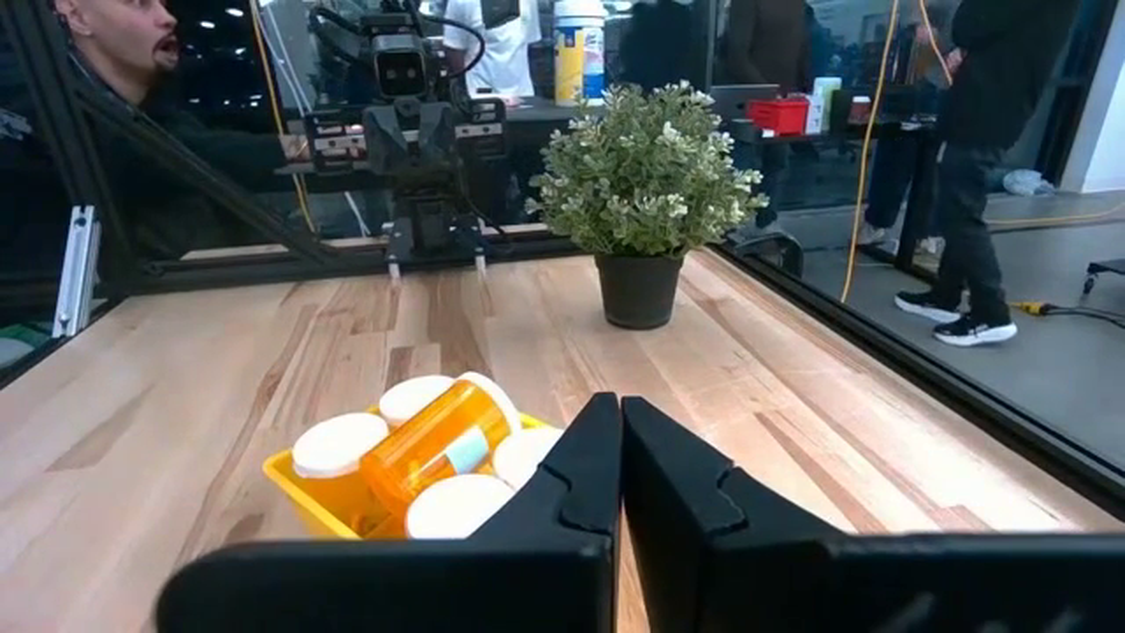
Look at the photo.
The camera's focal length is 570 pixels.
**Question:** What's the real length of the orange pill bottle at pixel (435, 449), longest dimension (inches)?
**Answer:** Roughly 3.0in.

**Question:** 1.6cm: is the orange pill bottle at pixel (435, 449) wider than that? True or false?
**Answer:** True

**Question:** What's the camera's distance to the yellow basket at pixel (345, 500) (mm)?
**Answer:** I'd say 273mm.

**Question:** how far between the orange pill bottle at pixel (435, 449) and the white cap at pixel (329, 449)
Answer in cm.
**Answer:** 5.6cm

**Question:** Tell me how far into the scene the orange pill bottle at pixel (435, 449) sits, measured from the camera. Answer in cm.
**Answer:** 26.1cm from the camera.

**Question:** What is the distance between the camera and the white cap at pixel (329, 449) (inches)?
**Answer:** The camera is 10.8in from the white cap at pixel (329, 449).

